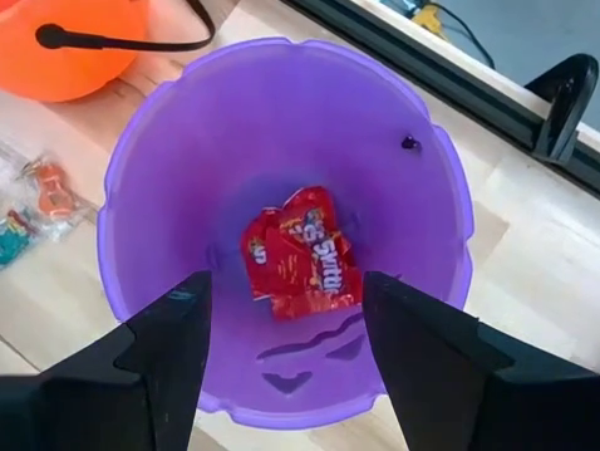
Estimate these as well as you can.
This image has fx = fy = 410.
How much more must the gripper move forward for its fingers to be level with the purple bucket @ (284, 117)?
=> approx. 16.7 centimetres
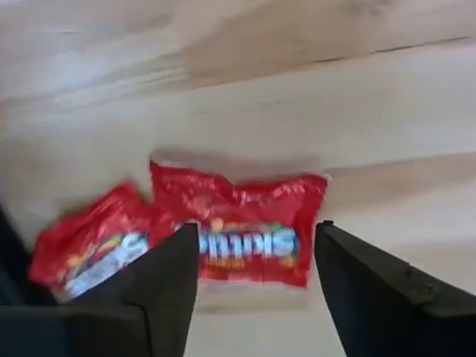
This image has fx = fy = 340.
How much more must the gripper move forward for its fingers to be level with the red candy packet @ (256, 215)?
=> approx. 4.1 centimetres
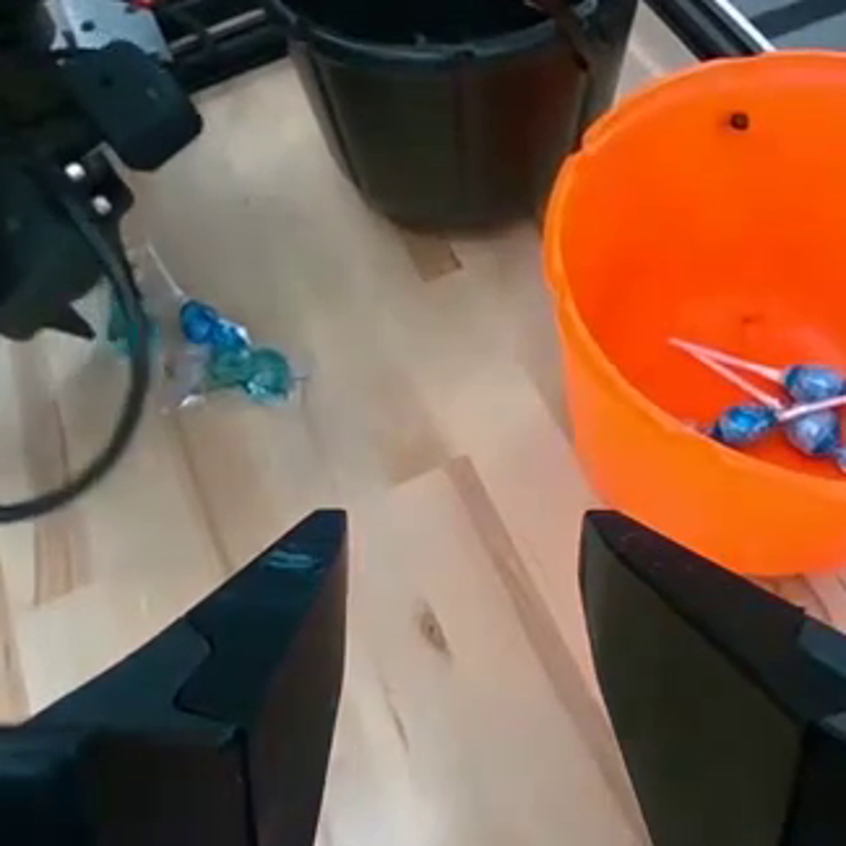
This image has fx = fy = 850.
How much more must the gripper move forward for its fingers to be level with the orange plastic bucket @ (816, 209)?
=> approx. 26.5 centimetres
